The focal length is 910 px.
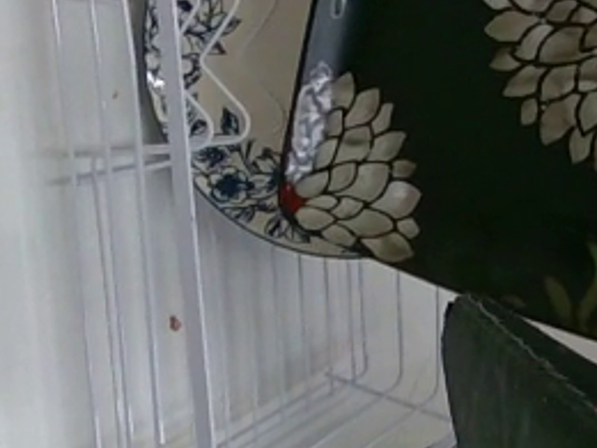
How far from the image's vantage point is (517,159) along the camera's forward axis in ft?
1.312

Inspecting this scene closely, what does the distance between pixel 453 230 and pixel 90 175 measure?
0.640 feet

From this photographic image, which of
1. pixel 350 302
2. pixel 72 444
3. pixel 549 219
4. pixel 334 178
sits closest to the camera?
pixel 549 219

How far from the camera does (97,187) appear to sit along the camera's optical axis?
0.483m

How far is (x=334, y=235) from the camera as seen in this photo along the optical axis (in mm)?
442

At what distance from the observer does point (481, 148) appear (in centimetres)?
40.4

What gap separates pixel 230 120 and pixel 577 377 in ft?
1.335

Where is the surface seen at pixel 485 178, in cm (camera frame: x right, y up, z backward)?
(8.3, 2.1, -40.7)

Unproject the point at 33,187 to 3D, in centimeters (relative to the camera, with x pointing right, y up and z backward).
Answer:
(-13.4, 1.9, -44.7)

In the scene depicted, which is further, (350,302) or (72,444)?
(350,302)

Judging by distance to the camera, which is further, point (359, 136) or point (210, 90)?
point (210, 90)

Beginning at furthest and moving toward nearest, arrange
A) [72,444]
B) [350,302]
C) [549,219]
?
[350,302] → [72,444] → [549,219]

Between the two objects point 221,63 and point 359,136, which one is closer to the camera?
point 359,136

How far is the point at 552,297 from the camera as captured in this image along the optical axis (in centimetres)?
40.2

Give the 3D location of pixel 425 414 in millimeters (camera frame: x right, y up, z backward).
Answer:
(114, -172, -831)

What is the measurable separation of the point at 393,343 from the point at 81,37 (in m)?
0.419

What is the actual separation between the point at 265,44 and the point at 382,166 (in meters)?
0.111

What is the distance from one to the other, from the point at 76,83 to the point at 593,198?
261 millimetres

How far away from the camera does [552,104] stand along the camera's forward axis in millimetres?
391

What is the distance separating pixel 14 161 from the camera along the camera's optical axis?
43.7 centimetres

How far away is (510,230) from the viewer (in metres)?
0.407

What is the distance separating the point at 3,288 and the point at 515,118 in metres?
0.254

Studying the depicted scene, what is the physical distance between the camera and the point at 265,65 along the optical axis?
0.489 meters
